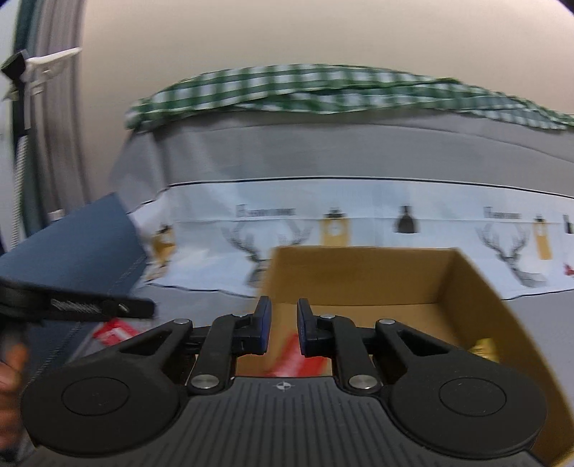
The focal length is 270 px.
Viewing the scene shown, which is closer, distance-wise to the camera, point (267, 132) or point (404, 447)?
point (404, 447)

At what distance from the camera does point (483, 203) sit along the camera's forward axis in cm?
53.6

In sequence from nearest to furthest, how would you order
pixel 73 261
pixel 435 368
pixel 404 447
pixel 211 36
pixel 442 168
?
pixel 404 447 → pixel 435 368 → pixel 73 261 → pixel 442 168 → pixel 211 36

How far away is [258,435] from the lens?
1.60 inches

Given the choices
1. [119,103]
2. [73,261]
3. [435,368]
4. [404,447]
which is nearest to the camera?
[404,447]

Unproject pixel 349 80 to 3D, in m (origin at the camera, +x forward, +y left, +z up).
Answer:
(0.531, -0.152, 0.374)

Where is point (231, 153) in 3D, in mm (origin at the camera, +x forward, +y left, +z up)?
(590, 123, 203)

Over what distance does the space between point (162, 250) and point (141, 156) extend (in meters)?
0.24

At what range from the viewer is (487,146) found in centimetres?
51.8

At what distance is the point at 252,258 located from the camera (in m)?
0.60

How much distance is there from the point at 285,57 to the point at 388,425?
824 mm

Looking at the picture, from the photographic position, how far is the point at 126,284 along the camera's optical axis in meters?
0.49

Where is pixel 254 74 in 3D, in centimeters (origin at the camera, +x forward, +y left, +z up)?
(56.0, 7.2, 40.4)

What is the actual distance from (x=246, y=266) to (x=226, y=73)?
479 mm

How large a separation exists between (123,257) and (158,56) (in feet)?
2.20

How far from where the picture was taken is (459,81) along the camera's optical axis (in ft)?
1.64

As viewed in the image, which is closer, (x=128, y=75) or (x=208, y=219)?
(x=208, y=219)

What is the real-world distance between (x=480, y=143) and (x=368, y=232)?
397 millimetres

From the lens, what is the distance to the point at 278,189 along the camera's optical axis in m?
0.60

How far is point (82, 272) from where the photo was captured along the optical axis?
36.0 centimetres

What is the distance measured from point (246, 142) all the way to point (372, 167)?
292 mm

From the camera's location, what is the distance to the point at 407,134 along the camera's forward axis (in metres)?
0.54

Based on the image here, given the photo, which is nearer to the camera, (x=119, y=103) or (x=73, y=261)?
(x=73, y=261)
